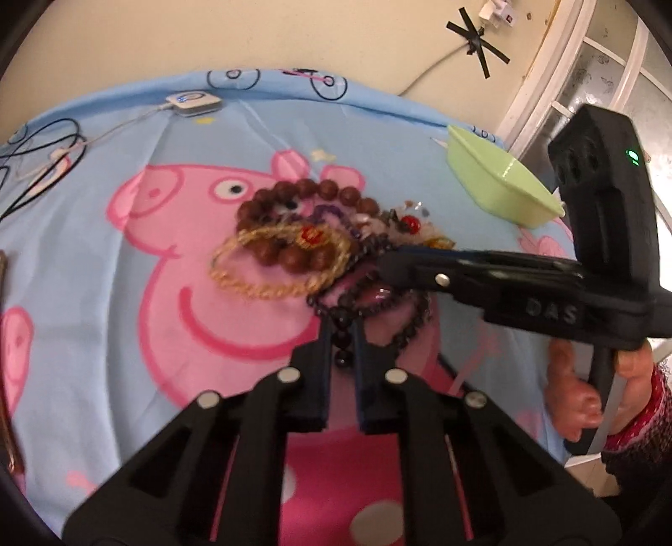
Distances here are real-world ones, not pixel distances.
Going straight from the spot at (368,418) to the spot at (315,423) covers 1.6 cm.
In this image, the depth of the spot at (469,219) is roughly 24.4 cm.
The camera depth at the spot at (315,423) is 6.6 cm.
